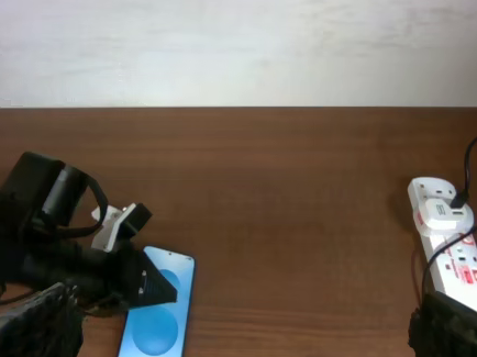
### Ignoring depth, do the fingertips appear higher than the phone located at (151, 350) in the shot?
Yes.

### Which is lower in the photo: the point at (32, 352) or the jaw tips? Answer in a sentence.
In the photo, the point at (32, 352) appears lower than the jaw tips.

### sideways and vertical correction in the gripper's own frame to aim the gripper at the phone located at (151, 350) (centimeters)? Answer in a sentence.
Aligning the claw with the phone located at (151, 350) in the gripper frame takes 11.6 centimeters left and 28.6 centimeters down.

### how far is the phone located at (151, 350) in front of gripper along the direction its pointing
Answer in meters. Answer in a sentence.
The approach-axis offset between the TCP and the phone located at (151, 350) is 0.217 meters.

